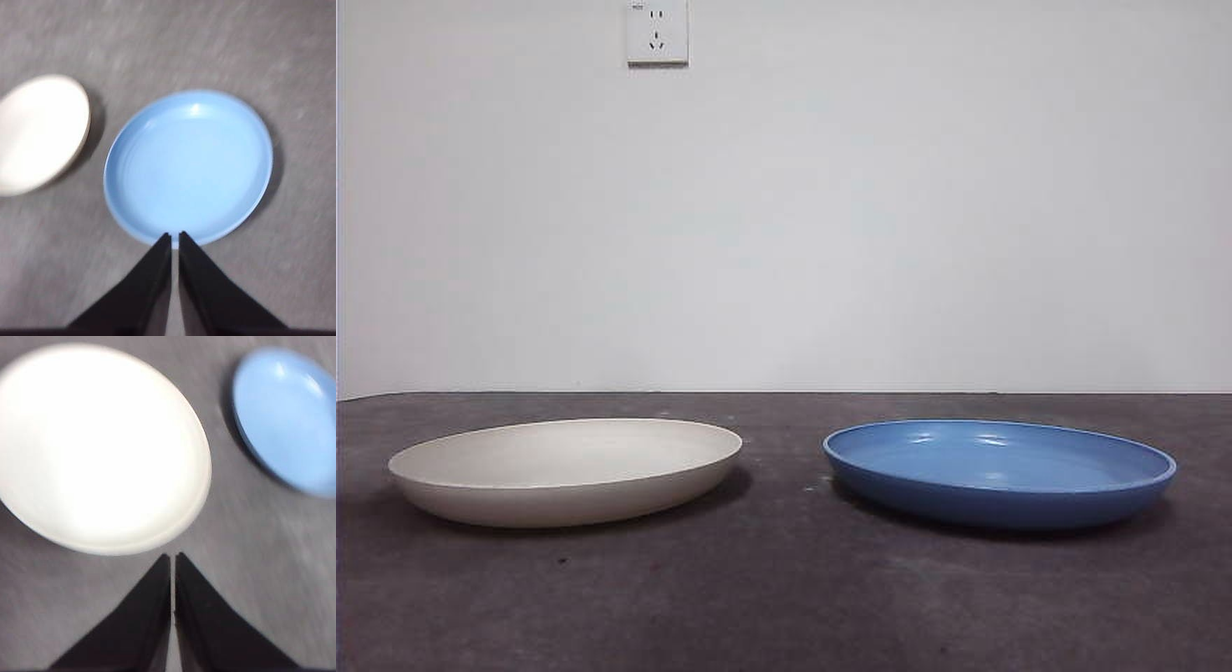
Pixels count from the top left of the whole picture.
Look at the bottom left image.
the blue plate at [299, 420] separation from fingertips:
41.0 cm
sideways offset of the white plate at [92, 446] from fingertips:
Left 7.6 cm
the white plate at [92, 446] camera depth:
35.1 cm
